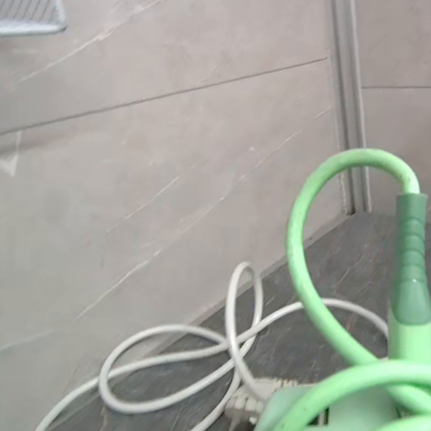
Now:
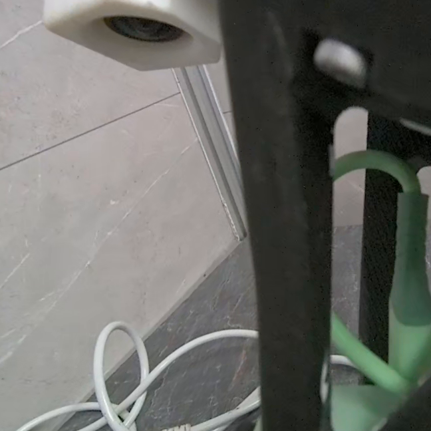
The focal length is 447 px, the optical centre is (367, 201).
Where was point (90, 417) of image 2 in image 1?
[199, 342]
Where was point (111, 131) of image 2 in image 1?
[264, 81]
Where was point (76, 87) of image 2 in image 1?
[246, 33]
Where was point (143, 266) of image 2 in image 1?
[263, 215]
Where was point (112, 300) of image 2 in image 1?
[232, 239]
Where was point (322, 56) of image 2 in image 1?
out of view
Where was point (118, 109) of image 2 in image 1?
[274, 62]
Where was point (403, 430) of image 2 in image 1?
moved
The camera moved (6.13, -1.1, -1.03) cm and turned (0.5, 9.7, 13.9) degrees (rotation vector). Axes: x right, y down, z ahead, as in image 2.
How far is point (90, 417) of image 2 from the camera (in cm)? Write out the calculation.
In image 1: (199, 342)
Lens distortion: small, but non-square pixels can throw off triangulation
Depth ≈ 43.3 cm
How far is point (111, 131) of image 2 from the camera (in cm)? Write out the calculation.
In image 1: (264, 81)
Lens distortion: small, but non-square pixels can throw off triangulation
Depth ≈ 55.7 cm
